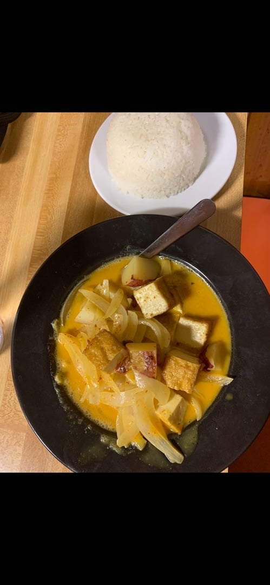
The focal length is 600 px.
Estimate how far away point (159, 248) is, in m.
0.601
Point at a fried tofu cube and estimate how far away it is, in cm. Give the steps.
Position in the image: (180, 371)
Opposite edges: (175, 350), (188, 393)
Size in pixels = √((188 − 175)² + (393 − 350)²) = 45 px
Physical size ≈ 4.1 cm
Depth = focal length × physical size / size in pixels = 600 × 4.1 / 45 = 54.7 cm
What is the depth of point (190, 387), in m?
0.558
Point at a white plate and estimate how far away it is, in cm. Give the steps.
Position in the image: (183, 199)
Opposite edges: (97, 190), (236, 153)
Size in pixels = √((236 − 97)² + (190 − 153)²) = 144 px
Physical size ≈ 16.1 cm
Depth = focal length × physical size / size in pixels = 600 × 16.1 / 144 = 67.1 cm
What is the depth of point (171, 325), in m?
0.598
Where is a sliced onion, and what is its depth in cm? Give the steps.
Position in the image: (153, 426)
Opposite edges: (136, 394), (174, 462)
Size in pixels = √((174 − 136)² + (462 − 394)²) = 78 px
Physical size ≈ 7.3 cm
Depth = focal length × physical size / size in pixels = 600 × 7.3 / 78 = 56.2 cm
